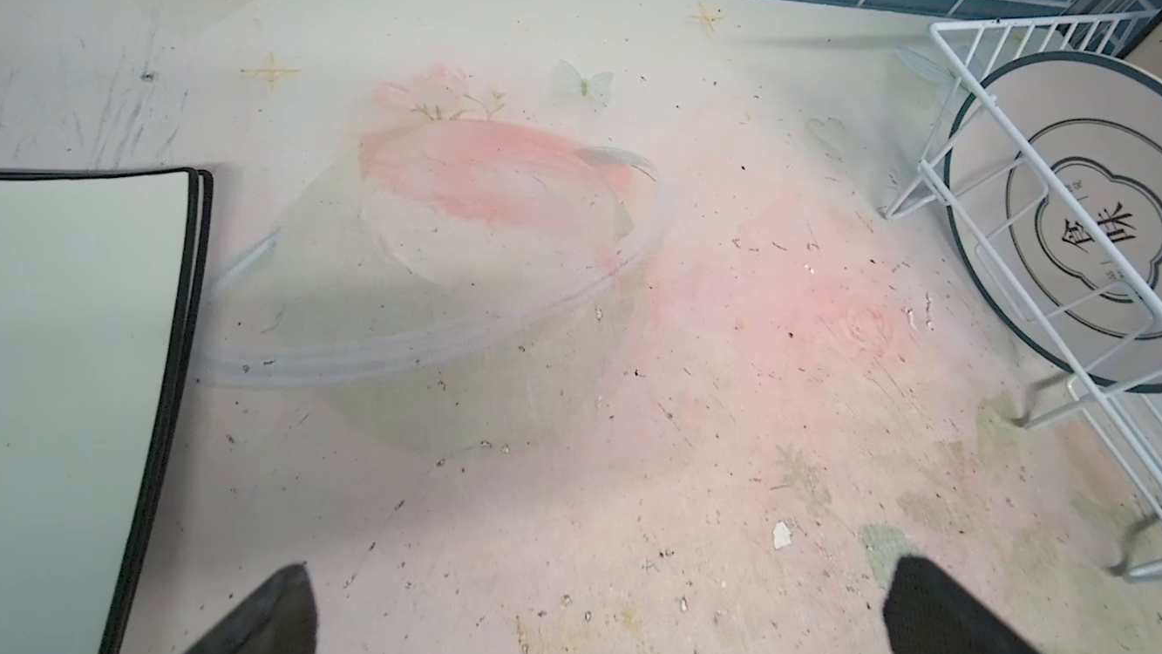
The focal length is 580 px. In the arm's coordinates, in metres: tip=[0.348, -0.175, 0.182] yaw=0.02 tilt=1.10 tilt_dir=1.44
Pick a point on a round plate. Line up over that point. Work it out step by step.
Round plate: at (1137, 153)
Going straight down, the gripper lands at: (474, 650)
Gap right in the image ≈ 0.289 m
Gap up in the image ≈ 0.187 m
Image right, in the arm's axes = (cos(yaw), sin(yaw)) = (cos(0.02), sin(0.02)) = (1.000, 0.020)
Image up, in the arm's axes = (-sin(yaw), cos(yaw)) = (-0.020, 1.000)
Move = gap right · image right + gap up · image up = 0.289 · (1.000, 0.020) + 0.187 · (-0.020, 1.000) = (0.285, 0.193) m
New position = tip + move = (0.348, -0.175) + (0.285, 0.193) = (0.633, 0.018) m
Distance to move = √(0.285² + 0.193²) = 0.344 m
Already lined up (within 0.02 m)? 0.344 ≥ 0.02, so no
